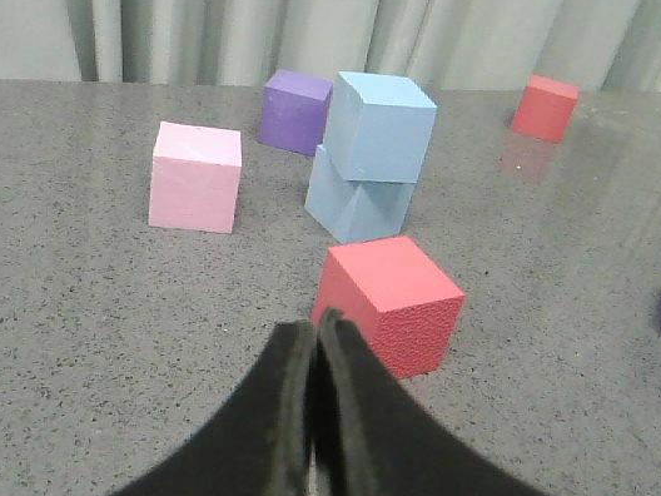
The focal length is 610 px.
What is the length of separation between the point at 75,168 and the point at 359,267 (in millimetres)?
279

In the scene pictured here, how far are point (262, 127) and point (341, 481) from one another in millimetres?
546

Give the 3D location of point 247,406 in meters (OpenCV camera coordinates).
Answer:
(-0.012, 0.022, 0.086)

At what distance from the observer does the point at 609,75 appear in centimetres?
106.1

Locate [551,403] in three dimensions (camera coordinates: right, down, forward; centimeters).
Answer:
(13.4, 9.5, 38.5)

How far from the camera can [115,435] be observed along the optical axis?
30.5cm

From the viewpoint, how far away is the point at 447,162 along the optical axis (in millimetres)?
658

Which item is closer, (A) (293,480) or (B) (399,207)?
(A) (293,480)

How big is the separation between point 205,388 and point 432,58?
651mm

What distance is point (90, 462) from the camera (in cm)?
29.1

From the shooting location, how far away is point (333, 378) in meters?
0.10

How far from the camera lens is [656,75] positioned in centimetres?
108.4

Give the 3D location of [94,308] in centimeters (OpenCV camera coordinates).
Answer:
(-14.4, 3.7, 37.4)

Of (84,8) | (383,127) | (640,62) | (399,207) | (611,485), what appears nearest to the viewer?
(611,485)

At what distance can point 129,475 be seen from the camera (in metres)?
0.29

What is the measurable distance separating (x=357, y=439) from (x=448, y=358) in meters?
0.33

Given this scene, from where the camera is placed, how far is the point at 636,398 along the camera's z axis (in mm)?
405

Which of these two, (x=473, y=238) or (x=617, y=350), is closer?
(x=617, y=350)

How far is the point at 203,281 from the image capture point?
1.361ft

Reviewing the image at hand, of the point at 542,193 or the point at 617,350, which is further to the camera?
the point at 542,193

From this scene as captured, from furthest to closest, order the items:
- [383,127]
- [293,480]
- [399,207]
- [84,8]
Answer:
1. [84,8]
2. [399,207]
3. [383,127]
4. [293,480]

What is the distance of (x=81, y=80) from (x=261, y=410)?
65.9 cm

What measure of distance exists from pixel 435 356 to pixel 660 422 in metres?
0.14
